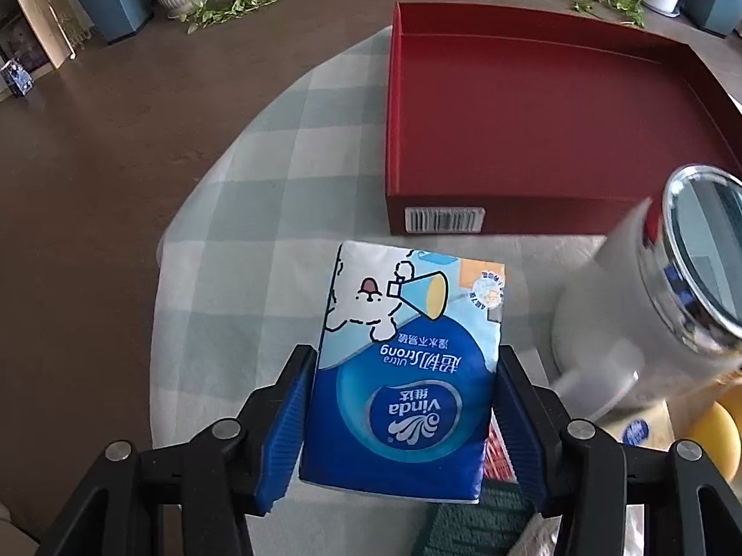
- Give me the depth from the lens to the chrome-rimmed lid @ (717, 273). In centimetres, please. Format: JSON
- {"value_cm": 9.6}
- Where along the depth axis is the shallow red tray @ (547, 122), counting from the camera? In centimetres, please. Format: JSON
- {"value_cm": 28.9}
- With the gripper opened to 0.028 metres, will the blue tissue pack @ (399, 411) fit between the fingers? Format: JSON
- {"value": false}
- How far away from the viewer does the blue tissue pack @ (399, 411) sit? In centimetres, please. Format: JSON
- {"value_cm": 9.6}
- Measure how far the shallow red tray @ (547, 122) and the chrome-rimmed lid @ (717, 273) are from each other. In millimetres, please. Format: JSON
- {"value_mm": 227}
